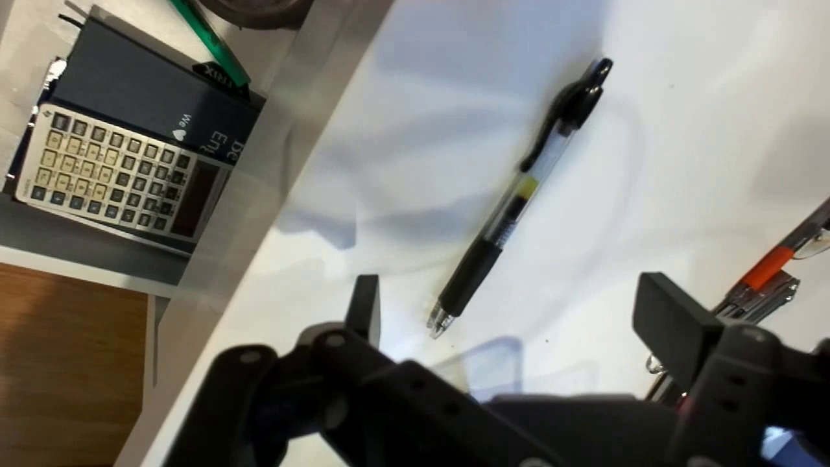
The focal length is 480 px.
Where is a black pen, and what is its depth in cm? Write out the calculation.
Location: (475, 268)
Opposite edges: (429, 328), (602, 58)
Size in the image = √((602 − 429)² + (328 − 58)²) = 321 px
Real size ≈ 14.2 cm
Depth = focal length × real size / size in the image = 480 × 14.2 / 321 = 21.2 cm
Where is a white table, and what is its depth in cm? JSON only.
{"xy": [700, 150], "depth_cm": 25.7}
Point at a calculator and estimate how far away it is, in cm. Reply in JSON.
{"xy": [117, 171], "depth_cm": 32.9}
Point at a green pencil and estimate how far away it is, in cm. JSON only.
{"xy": [214, 45], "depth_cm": 34.5}
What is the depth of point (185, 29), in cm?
33.9
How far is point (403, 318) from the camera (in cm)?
22.1
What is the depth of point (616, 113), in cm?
21.7
